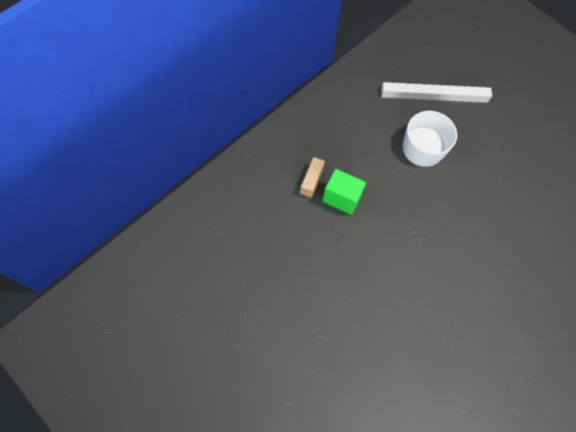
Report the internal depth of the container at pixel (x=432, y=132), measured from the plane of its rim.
~0.045 m
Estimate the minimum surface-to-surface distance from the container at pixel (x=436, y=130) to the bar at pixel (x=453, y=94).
~0.062 m
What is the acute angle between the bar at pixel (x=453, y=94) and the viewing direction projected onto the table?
~89°
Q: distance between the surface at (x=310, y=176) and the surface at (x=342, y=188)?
~0.064 m
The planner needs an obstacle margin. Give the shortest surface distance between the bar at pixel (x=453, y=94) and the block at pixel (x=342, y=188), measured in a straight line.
~0.197 m
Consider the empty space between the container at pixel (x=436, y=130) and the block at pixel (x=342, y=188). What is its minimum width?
~0.107 m
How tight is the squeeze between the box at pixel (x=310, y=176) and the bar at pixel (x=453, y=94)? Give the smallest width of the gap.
~0.182 m
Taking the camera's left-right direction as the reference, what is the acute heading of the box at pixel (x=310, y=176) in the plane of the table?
~69°
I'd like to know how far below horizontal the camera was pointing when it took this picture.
~68°
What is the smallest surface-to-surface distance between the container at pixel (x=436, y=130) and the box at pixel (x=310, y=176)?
~0.141 m
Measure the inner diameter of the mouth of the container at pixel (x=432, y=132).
~0.078 m
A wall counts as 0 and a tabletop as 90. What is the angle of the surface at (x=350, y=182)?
~90°
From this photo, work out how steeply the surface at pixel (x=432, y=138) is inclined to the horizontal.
~0°
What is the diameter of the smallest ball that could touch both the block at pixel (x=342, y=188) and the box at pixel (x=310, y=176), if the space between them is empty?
~0.019 m
